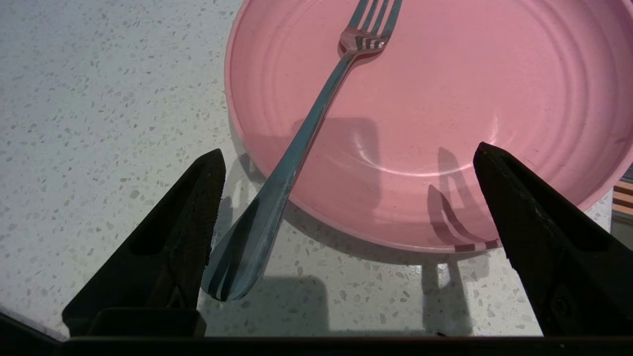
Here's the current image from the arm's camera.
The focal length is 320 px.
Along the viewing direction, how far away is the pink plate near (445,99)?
Depth: 17.2 centimetres.
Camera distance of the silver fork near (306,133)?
It's 16.4 centimetres away.
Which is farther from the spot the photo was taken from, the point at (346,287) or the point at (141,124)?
The point at (141,124), I'd say.
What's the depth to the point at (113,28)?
It's about 21.6 centimetres away.
